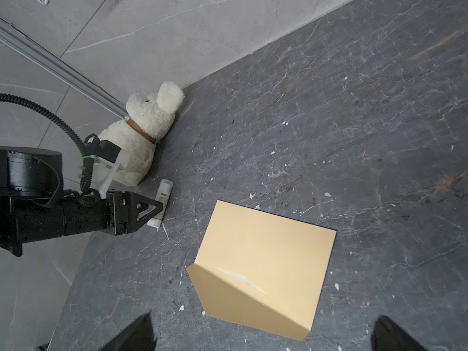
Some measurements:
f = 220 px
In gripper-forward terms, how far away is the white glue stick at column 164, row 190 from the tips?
about 37.6 cm
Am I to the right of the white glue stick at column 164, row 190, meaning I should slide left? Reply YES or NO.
YES
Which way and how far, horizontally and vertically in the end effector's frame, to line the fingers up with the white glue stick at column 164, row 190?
left by 21.0 cm and down by 11.4 cm
